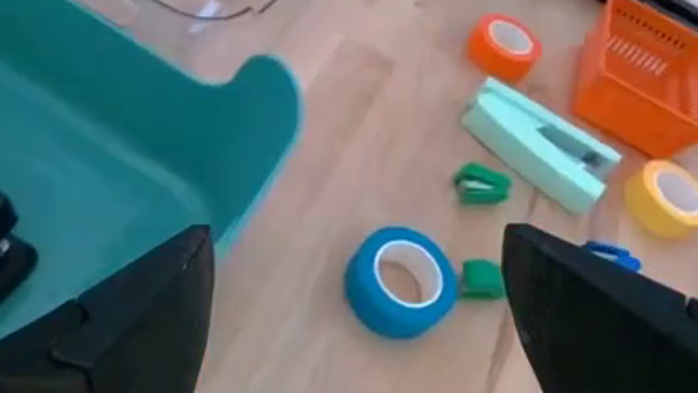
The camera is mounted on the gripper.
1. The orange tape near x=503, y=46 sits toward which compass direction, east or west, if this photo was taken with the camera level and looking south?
west
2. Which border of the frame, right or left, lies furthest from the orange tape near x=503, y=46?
left
